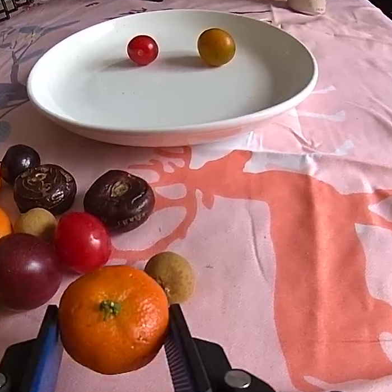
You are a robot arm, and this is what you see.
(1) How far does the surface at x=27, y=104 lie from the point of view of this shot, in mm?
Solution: 302 millimeters
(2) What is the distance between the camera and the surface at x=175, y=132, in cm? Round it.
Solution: 20 centimeters
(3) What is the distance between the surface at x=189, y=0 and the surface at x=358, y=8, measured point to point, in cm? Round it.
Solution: 30 centimeters
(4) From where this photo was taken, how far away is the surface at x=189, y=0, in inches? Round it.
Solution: 20 inches
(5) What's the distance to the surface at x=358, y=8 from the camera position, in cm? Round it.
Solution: 50 centimeters
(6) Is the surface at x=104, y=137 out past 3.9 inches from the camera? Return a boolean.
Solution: True
